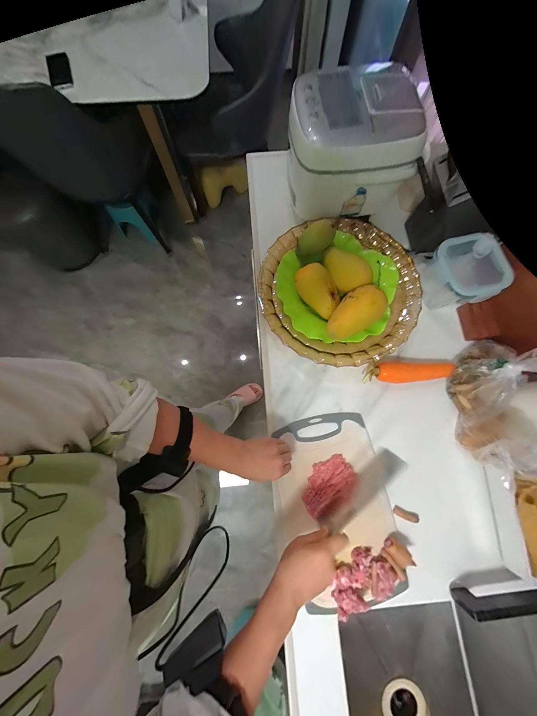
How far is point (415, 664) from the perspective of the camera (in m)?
0.644

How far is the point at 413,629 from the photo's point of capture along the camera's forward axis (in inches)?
25.57

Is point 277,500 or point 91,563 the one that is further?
point 277,500

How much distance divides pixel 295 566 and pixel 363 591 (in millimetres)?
220

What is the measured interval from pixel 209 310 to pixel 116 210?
71.0 centimetres

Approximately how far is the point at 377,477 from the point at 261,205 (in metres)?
0.770

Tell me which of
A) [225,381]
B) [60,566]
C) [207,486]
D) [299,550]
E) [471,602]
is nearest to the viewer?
[60,566]

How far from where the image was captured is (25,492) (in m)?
0.178

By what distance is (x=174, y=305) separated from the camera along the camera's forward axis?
66.10 inches

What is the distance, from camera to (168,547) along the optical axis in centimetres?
34.4

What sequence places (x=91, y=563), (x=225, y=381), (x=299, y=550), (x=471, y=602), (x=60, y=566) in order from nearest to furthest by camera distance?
1. (x=60, y=566)
2. (x=91, y=563)
3. (x=299, y=550)
4. (x=471, y=602)
5. (x=225, y=381)

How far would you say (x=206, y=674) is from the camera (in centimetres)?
26.3

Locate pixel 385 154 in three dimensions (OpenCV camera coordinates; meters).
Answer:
(0.225, -0.394, 0.463)

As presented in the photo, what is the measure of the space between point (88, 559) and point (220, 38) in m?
2.325

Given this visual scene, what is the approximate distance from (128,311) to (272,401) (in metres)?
1.510

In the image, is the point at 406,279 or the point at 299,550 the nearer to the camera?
the point at 299,550

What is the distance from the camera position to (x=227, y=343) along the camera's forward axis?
1538 millimetres

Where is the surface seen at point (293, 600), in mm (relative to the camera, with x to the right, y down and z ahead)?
(33, 321, 316)

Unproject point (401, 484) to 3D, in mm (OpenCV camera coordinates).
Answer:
(275, 261, 494)

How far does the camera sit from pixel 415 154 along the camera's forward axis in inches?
18.47

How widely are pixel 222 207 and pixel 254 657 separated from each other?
6.795 feet

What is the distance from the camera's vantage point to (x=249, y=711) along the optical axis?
0.261 meters

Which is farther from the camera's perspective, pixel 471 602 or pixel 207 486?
pixel 207 486
